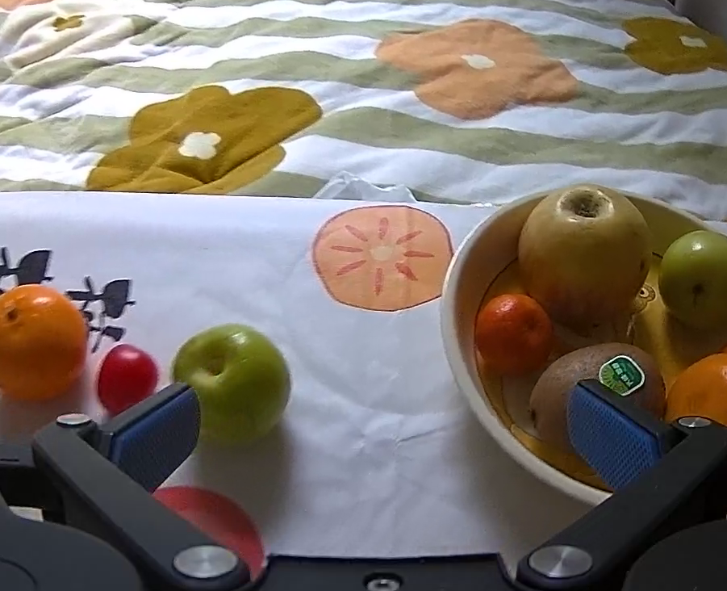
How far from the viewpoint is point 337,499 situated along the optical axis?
25.9 centimetres

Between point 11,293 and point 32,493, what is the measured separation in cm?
21.7

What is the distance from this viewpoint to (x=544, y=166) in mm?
684

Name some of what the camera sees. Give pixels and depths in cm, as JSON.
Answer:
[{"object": "flowered quilt", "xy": [314, 81], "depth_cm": 77.8}]

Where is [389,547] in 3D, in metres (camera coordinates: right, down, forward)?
(0.010, 0.110, 0.245)

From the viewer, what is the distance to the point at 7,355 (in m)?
0.253

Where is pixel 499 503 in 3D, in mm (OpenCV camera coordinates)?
(61, 95, 256)

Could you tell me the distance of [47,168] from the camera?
0.700 m

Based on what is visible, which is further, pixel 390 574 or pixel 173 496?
pixel 173 496

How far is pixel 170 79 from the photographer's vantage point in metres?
0.809

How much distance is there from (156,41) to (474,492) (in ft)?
2.928

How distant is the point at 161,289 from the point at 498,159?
483 mm

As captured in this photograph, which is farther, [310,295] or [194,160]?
[194,160]

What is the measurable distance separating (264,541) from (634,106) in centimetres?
77.4

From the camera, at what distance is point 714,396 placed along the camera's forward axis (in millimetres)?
234

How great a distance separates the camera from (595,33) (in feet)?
2.943

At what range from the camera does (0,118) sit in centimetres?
77.1
